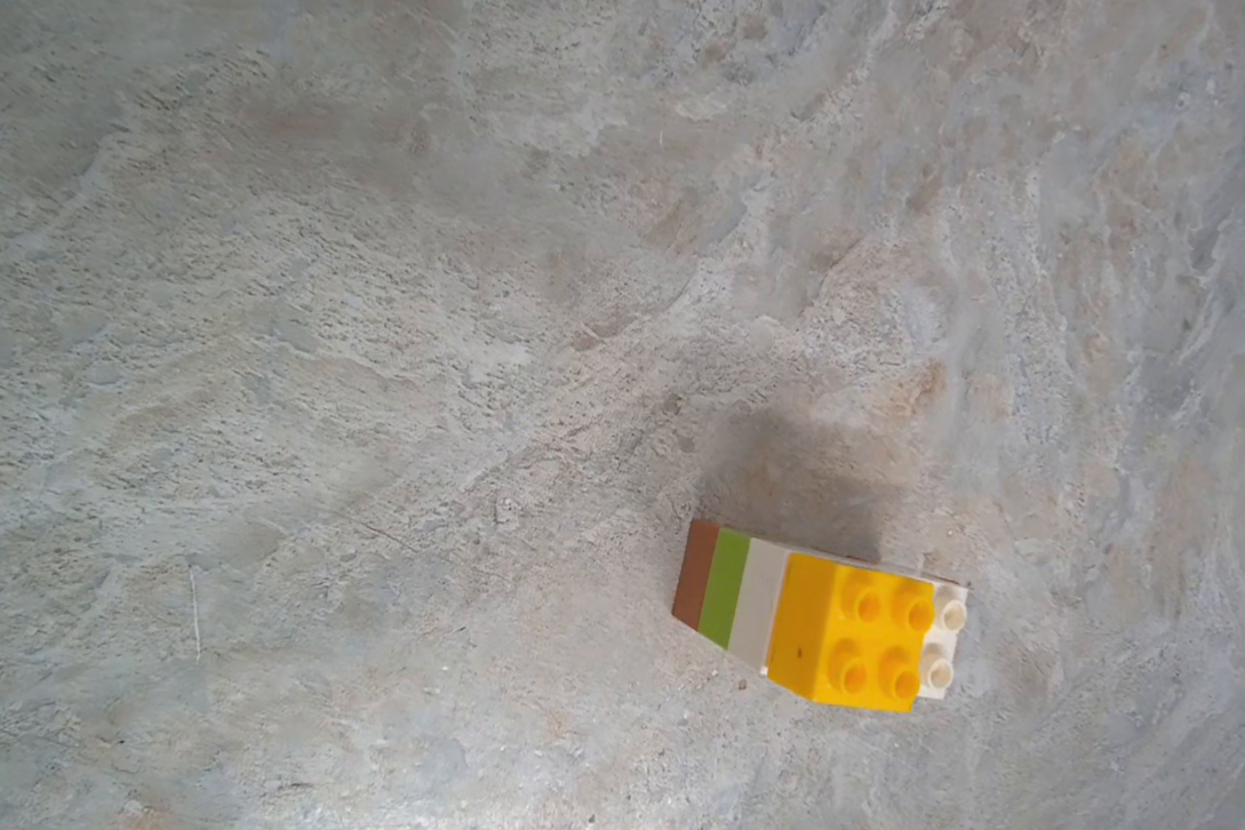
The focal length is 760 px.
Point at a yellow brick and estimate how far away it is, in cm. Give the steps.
Pixel: (852, 619)
Edges: (774, 619), (923, 653)
Span in the image = sqrt((923 - 774)^2 + (653 - 619)^2) = 153 px
Actual span: about 3.7 cm
Depth = focal length * actual span / span in the image = 760 * 3.7 / 153 = 18.4 cm
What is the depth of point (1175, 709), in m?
0.34
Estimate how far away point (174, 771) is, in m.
0.20
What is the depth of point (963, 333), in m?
0.28
